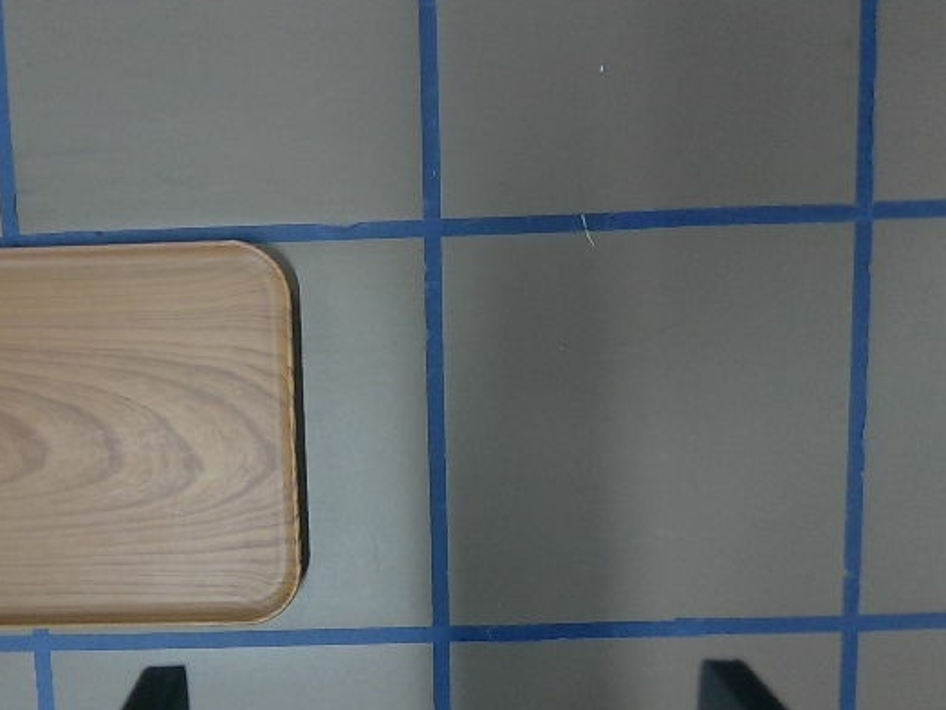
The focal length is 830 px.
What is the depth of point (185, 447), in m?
0.495
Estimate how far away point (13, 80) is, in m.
0.476
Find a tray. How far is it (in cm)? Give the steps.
Location: (46, 436)
Opposite edges: (42, 248), (46, 624)
Apparent size = √((46 − 42)² + (624 − 248)²) = 376 px
Actual size ≈ 22.6 cm
Distance from the camera = focal length × actual size ÷ apparent size = 830 × 22.6 ÷ 376 = 49.9 cm
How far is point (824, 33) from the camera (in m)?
0.461
